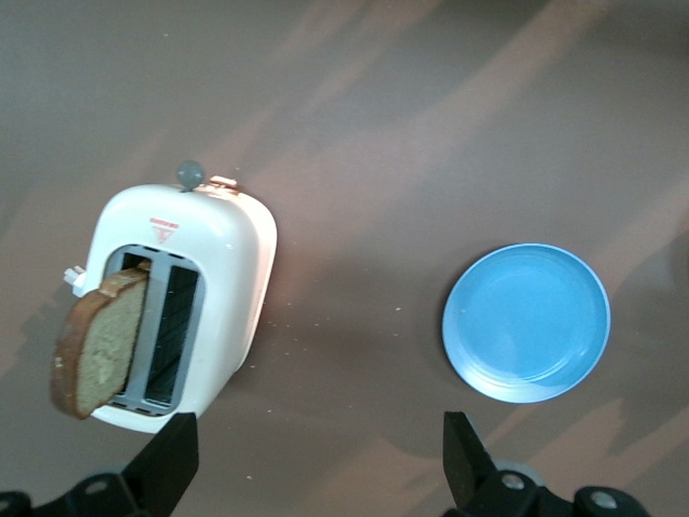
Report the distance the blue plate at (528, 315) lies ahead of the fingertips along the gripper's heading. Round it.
Roughly 35 cm.
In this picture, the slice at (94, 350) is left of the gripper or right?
Pretty sure it's left.
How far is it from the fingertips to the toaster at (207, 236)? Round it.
My estimate: 23 cm.
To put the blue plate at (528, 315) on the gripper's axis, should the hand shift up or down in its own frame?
The gripper should go down.
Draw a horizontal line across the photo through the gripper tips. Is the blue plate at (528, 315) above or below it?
The blue plate at (528, 315) appears above the gripper tips in the photo.
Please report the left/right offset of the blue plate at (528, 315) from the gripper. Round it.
23 cm to the right.
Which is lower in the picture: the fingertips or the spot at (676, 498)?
In the picture, the spot at (676, 498) appears lower than the fingertips.
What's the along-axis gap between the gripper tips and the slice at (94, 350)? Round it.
14 cm.
